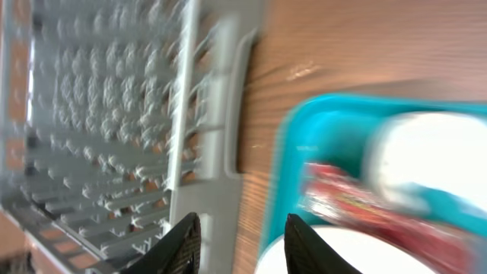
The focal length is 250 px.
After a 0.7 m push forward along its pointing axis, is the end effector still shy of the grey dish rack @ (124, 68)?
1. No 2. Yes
1
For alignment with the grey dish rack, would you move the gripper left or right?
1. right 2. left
2
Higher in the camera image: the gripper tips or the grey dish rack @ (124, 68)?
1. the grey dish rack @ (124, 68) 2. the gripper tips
1
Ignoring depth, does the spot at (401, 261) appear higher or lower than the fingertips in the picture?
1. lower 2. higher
1
